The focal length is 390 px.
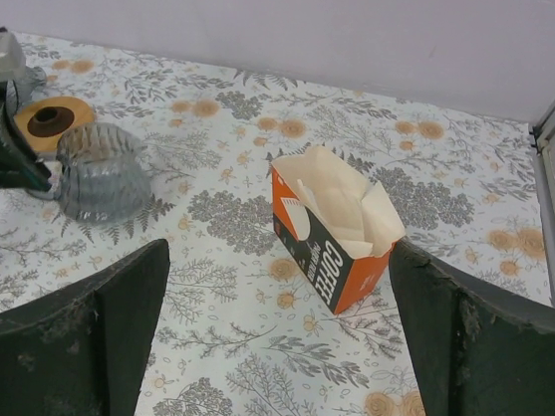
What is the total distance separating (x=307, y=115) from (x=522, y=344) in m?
0.578

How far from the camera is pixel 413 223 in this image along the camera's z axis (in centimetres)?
50.5

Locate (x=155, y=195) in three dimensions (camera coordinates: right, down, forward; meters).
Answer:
(-0.165, -0.017, 0.531)

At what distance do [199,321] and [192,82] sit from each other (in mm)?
422

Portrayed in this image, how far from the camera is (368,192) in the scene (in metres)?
0.391

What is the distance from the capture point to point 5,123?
376mm

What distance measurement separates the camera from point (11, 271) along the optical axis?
0.467 meters

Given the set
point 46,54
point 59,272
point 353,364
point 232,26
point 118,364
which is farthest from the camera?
point 46,54

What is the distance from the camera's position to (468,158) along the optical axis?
1.866 feet

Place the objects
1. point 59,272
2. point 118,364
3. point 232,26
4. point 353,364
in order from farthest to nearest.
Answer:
1. point 232,26
2. point 59,272
3. point 353,364
4. point 118,364

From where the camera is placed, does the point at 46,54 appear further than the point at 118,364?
Yes

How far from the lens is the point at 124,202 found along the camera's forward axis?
47.6 cm

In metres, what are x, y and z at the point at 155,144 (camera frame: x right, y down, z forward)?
(-0.182, -0.095, 0.585)

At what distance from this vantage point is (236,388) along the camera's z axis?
0.393 m

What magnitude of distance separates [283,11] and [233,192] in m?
0.296

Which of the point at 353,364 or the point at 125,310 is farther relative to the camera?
the point at 353,364

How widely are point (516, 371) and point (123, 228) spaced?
49.4cm

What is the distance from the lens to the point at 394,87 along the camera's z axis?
0.647 metres

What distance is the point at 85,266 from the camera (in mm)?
471

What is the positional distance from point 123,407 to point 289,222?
331mm

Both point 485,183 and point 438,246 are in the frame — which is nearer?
point 438,246

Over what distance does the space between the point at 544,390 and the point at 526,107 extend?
685mm

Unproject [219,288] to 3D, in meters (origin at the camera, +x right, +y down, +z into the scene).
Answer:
(-0.067, 0.093, 0.455)
